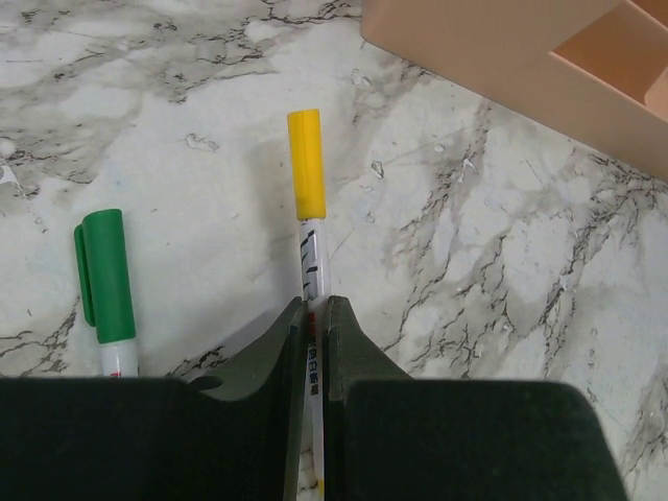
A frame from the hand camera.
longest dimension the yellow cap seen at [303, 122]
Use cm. 3.4 centimeters
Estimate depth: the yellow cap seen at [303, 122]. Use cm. 13.0 centimeters
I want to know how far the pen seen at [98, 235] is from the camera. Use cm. 12.7 centimeters
